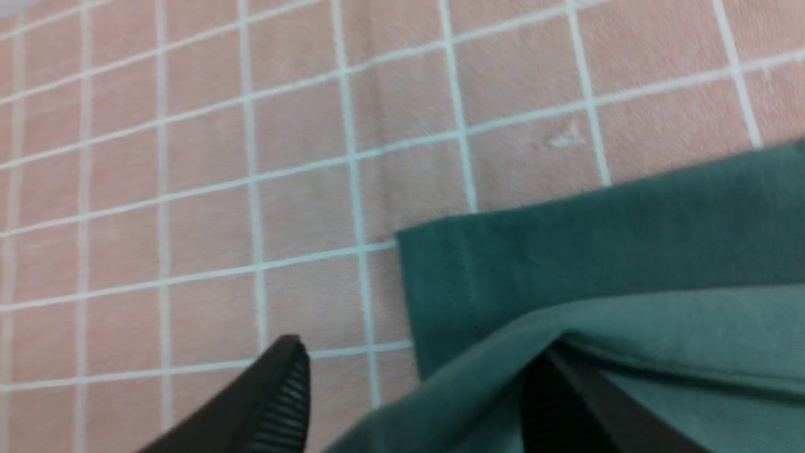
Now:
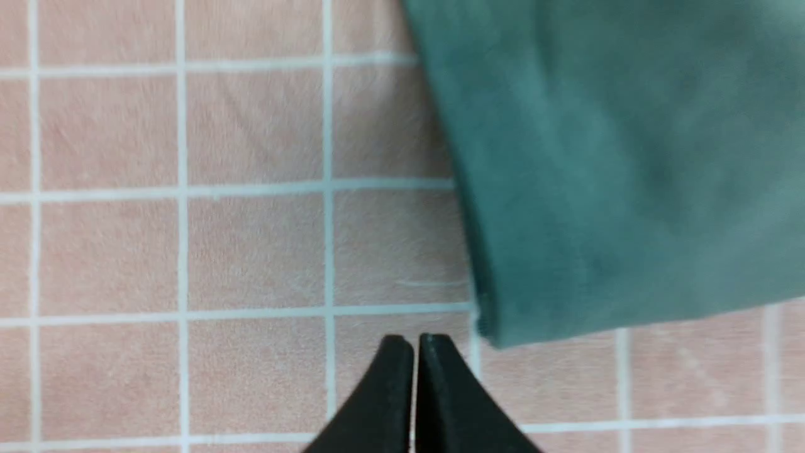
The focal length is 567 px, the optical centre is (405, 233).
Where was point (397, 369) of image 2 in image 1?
on the gripper
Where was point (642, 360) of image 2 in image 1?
out of view
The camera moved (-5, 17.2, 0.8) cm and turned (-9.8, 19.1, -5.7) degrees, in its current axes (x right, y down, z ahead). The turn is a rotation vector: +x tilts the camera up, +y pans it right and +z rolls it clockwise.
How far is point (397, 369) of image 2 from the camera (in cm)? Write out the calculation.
Same point in image 1: it moves with the camera, so can't triangulate
Depth by eye ≈ 9.7 cm
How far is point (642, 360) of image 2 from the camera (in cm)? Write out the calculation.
Same point in image 1: out of view, so can't triangulate
Depth by eye ≈ 18.2 cm
